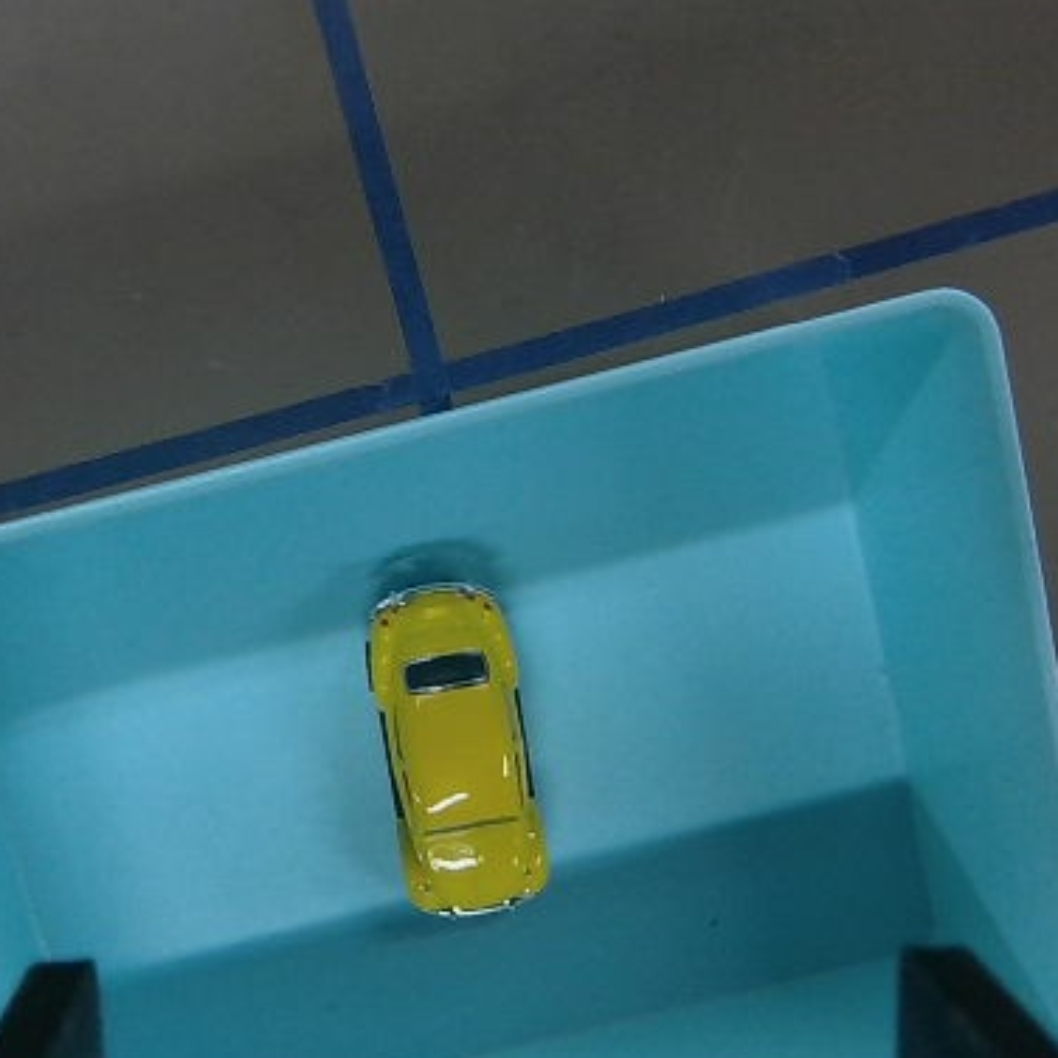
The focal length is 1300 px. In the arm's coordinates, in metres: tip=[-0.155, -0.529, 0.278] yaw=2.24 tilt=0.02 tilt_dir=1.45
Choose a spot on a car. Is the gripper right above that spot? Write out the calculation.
Car: pixel (440, 659)
Where the gripper would land: (422, 612)
Error right in the picture: about 0.004 m
Error up in the picture: about -0.014 m
Picture right, in the arm's axes = (cos(yaw), sin(yaw)) = (cos(2.24), sin(2.24)) = (-0.620, 0.784)
Picture up, in the arm's axes = (-sin(yaw), cos(yaw)) = (-0.784, -0.620)
Move = error right * picture right + error up * picture up = 0.004 * (-0.620, 0.784) + (-0.014) * (-0.784, -0.620) = (0.008, 0.012) m
Target = tip + move = (-0.155, -0.529) + (0.008, 0.012) = (-0.147, -0.517) m
Distance to move = sqrt(0.008^2 + 0.012^2) = 0.014 m
Lined up (within 0.02 m)? 0.014 < 0.02, so yes
